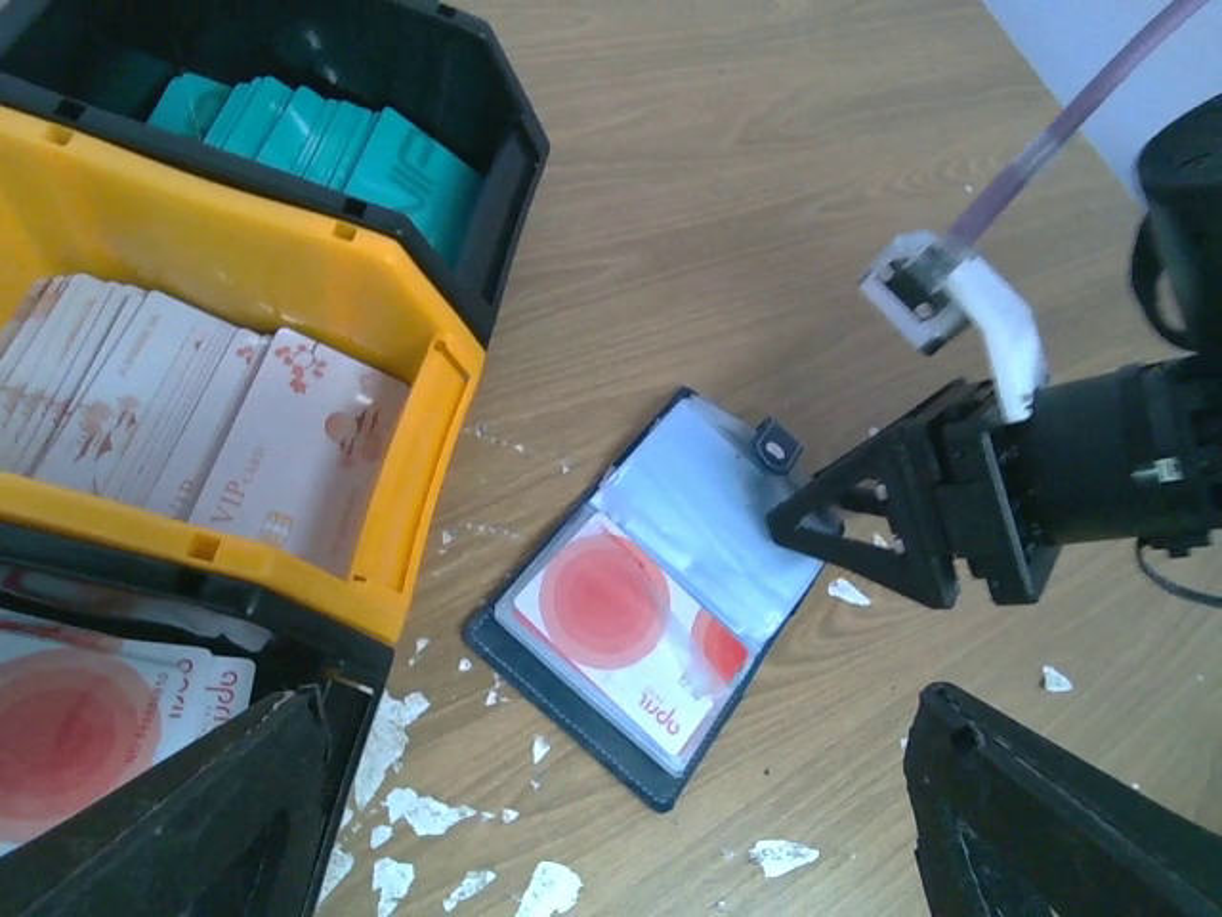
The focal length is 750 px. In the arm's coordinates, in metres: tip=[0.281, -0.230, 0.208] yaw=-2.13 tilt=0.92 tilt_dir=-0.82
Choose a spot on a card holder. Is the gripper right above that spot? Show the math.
Card holder: pixel (684, 501)
Spot straight below the gripper: (438, 787)
Offset right in the image ≈ 0.092 m
Offset up in the image ≈ 0.113 m
Image right, in the arm's axes = (cos(yaw), sin(yaw)) = (cos(-2.13), sin(-2.13)) = (-0.531, -0.848)
Image up, in the arm's axes = (-sin(yaw), cos(yaw)) = (0.848, -0.531)
Move = offset right × image right + offset up × image up = 0.092 × (-0.531, -0.848) + 0.113 × (0.848, -0.531) = (0.047, -0.138) m
Target = tip + move = (0.281, -0.230) + (0.047, -0.138) = (0.328, -0.368) m
Distance to move = √(0.047² + (-0.138)²) = 0.146 m
Lined up (within 0.02 m)? 0.146 ≥ 0.02, so no
